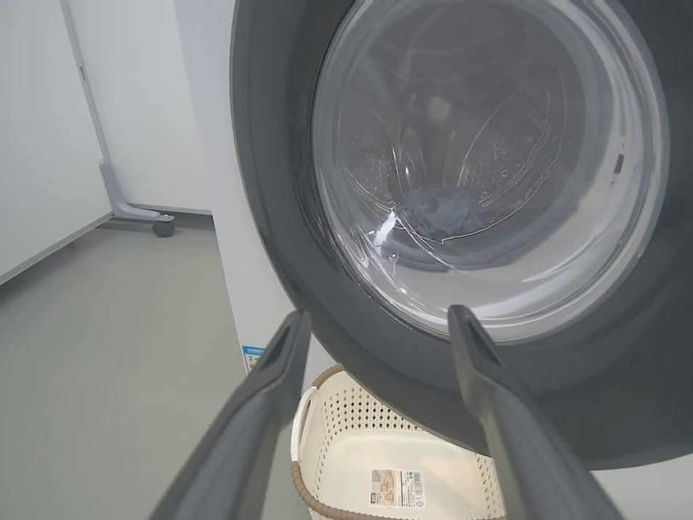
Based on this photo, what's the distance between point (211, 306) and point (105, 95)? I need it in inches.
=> 23.4 in
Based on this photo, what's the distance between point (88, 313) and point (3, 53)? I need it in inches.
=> 21.5 in
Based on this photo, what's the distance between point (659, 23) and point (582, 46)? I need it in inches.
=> 2.3 in
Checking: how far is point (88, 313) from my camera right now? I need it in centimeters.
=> 77.7 cm
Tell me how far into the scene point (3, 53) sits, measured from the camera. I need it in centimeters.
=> 67.9 cm
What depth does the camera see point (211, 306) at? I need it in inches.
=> 31.5 in
